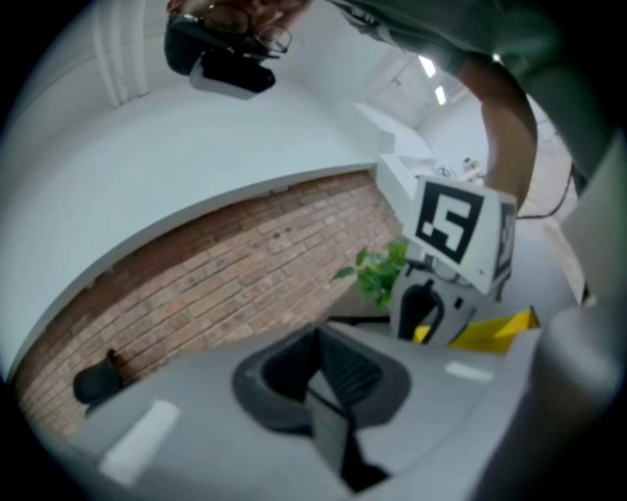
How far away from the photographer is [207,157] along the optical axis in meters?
0.442

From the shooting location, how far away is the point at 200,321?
423 mm

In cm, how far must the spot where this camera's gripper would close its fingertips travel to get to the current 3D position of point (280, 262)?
53.5

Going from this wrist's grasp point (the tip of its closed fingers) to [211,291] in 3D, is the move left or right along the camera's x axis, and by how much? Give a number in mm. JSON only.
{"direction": "left", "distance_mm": 388}

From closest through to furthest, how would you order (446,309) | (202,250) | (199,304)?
(446,309), (199,304), (202,250)

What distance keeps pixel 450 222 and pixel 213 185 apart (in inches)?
24.04

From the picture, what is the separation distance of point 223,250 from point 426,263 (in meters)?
0.618

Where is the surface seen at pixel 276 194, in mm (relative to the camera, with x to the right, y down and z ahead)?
(-187, -288, 699)

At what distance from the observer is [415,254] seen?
5.22 inches

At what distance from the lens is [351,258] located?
80.5 centimetres

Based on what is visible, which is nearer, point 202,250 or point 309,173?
point 202,250

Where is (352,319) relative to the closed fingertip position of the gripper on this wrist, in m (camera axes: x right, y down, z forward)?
(0.085, 0.113, 0.225)

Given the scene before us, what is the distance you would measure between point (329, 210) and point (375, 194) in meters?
0.549

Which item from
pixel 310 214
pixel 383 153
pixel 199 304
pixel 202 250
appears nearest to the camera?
pixel 199 304

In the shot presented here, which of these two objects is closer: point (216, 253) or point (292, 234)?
point (216, 253)

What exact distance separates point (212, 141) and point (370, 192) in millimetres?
1073

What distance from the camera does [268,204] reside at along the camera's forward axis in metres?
0.667

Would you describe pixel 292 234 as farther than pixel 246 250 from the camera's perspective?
Yes

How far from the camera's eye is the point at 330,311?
61.1 centimetres

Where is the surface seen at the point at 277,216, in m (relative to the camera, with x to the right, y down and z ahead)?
(-0.172, -0.164, 0.673)

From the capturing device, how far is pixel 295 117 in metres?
0.753

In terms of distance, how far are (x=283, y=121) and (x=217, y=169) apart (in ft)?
1.792

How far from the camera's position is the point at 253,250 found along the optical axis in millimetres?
584

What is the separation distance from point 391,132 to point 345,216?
88.9cm

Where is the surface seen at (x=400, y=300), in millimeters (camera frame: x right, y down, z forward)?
(106, 61, 162)

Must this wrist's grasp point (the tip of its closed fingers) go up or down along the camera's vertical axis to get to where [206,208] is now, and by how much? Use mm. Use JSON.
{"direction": "up", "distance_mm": 210}

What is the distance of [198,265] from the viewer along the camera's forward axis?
47.0 cm
